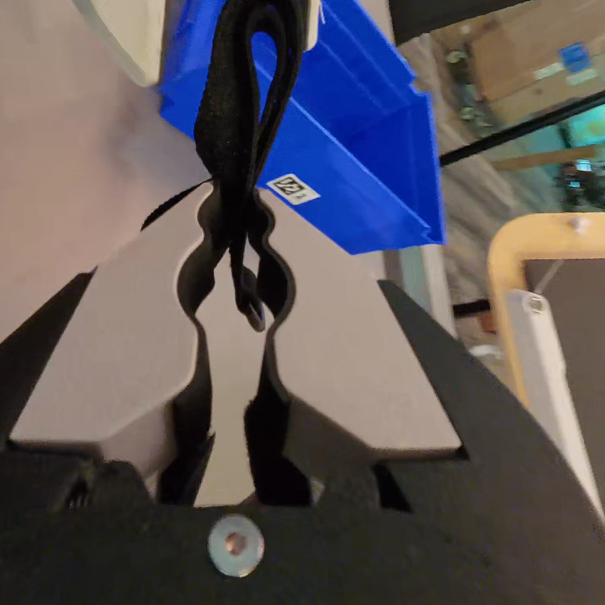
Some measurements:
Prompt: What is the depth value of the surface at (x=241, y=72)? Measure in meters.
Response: about 0.115 meters

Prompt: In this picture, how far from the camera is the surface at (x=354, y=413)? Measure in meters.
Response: about 0.073 meters

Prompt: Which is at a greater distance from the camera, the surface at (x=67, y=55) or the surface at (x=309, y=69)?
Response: the surface at (x=309, y=69)

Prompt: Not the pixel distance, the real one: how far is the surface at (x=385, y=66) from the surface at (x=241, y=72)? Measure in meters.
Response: about 0.448 meters

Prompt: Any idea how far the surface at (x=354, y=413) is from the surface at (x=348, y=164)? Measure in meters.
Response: about 0.309 meters

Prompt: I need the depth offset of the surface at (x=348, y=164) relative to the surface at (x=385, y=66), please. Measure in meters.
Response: about -0.144 meters

